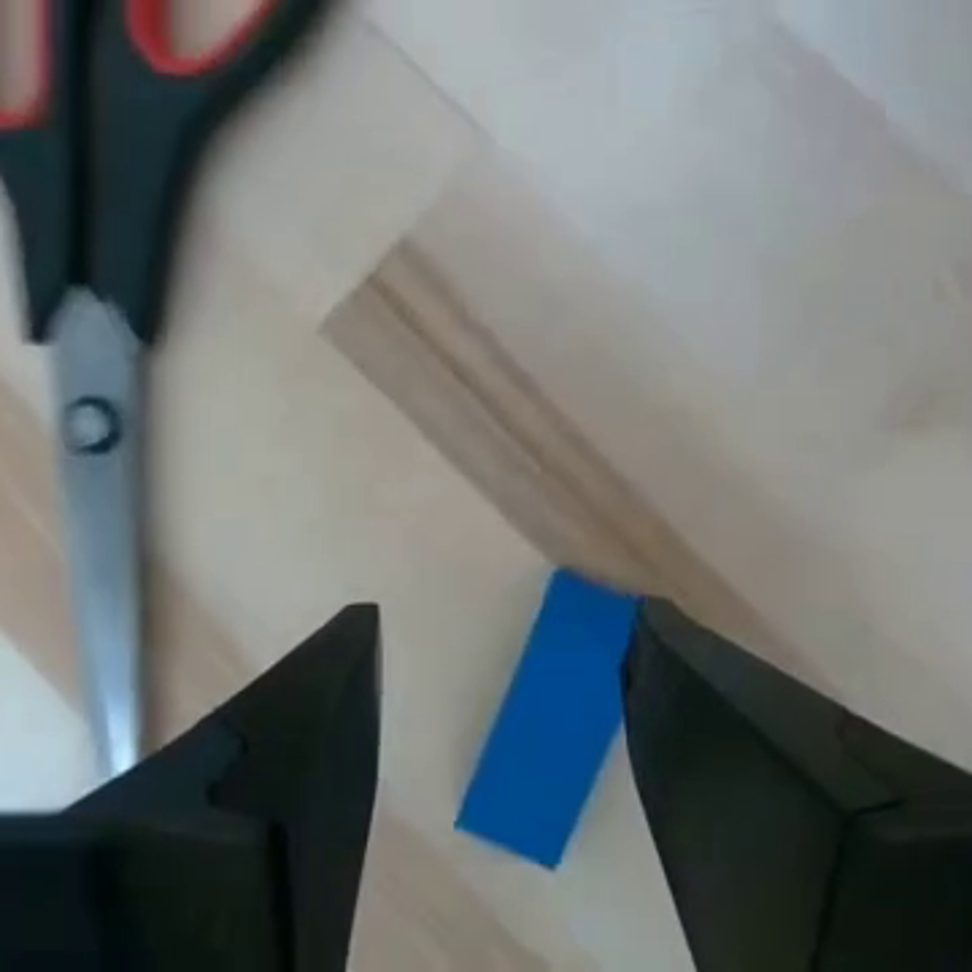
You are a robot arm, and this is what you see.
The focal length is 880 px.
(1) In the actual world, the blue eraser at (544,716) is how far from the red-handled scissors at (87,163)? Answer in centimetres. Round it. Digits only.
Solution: 12
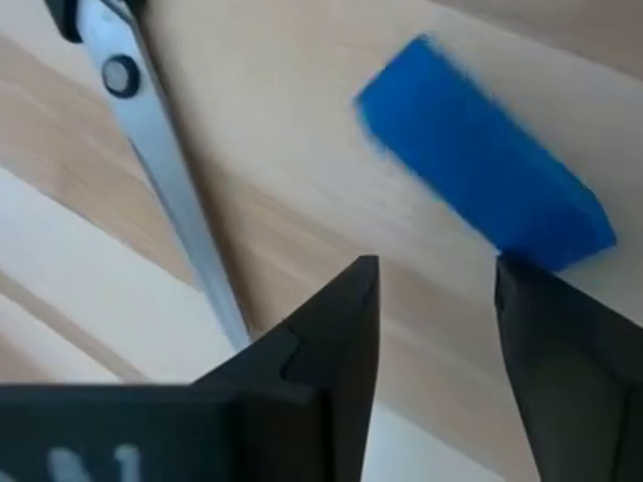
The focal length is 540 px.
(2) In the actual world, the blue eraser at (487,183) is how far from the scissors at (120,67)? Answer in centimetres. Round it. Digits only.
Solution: 9
